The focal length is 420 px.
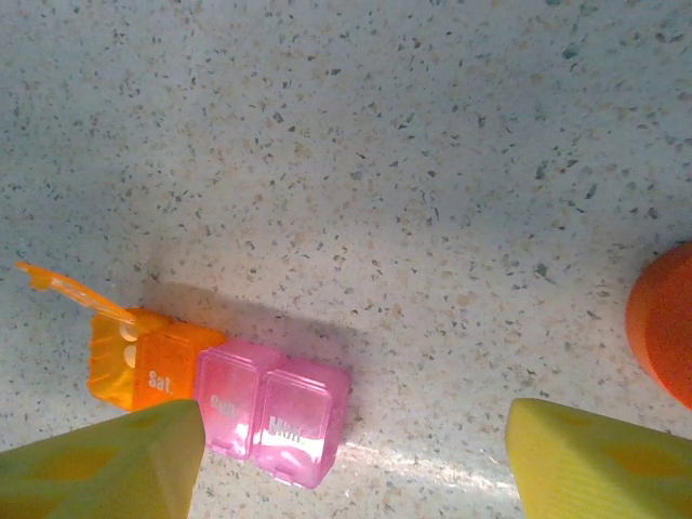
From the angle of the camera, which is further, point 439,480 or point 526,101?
point 439,480

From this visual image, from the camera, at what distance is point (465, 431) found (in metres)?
0.150

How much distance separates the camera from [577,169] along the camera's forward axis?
131mm

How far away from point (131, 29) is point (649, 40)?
0.654 feet

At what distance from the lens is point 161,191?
0.619ft

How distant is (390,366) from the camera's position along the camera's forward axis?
0.158 metres

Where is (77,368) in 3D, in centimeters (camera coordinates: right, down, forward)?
(-14.0, 5.4, 21.7)

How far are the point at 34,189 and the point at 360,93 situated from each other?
0.181m

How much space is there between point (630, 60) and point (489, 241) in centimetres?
6.7

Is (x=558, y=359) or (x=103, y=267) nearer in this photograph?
(x=558, y=359)

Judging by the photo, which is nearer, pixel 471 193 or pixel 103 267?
pixel 471 193

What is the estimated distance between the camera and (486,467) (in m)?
0.149

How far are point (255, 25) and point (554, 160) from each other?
0.403 feet

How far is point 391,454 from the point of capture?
0.161 m

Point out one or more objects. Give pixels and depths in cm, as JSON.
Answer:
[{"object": "containers", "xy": [216, 396], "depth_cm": 15.9}]

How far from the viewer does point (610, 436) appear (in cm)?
7.1

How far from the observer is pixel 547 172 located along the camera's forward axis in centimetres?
13.4

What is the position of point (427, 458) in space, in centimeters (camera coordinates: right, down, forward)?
(3.0, 7.2, 15.6)
